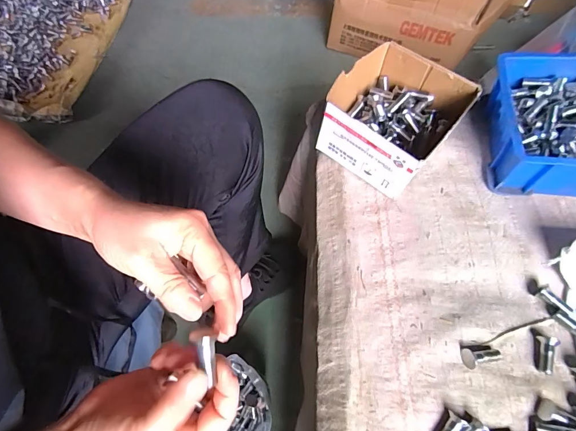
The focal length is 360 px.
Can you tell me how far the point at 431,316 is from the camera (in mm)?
405

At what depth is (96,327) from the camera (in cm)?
39.4

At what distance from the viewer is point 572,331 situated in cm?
40.4

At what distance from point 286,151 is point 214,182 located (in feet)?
1.696

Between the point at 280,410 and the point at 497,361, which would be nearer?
the point at 497,361

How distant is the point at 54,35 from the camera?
1075mm

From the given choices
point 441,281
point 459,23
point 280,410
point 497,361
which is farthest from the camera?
point 459,23

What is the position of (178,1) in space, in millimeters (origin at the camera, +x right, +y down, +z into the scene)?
(-374, -720, 1203)

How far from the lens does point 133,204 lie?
0.775ft

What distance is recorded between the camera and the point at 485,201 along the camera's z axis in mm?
481

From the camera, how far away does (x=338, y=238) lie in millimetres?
442

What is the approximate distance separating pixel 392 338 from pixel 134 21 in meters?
1.189

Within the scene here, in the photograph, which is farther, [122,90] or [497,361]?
[122,90]

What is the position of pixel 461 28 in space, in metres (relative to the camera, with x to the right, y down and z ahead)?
(0.404, -0.441, 0.918)

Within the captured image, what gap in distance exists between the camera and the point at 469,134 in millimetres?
535

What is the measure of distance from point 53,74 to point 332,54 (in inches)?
31.98

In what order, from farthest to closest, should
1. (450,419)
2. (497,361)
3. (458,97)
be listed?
(458,97)
(497,361)
(450,419)

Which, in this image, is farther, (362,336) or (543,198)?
(543,198)

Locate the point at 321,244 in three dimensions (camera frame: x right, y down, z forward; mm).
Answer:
(40, 37, 448)

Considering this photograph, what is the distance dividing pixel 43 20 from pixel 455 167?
4.259 ft

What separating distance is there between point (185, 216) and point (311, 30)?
1080 millimetres

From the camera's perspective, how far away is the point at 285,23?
117.3cm

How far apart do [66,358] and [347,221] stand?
0.335 m
